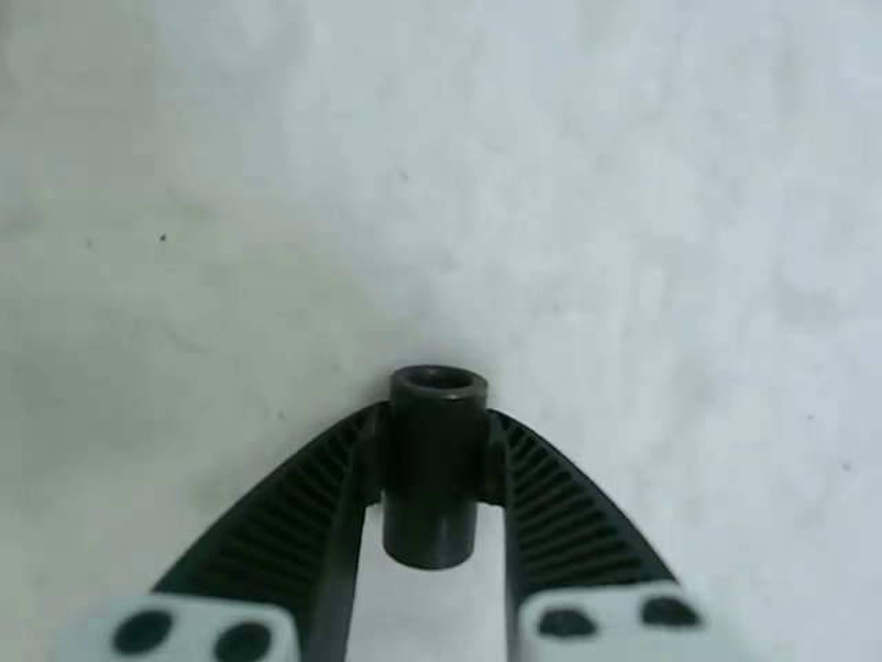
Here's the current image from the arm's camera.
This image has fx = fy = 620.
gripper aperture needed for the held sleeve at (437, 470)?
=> ~1.9 centimetres
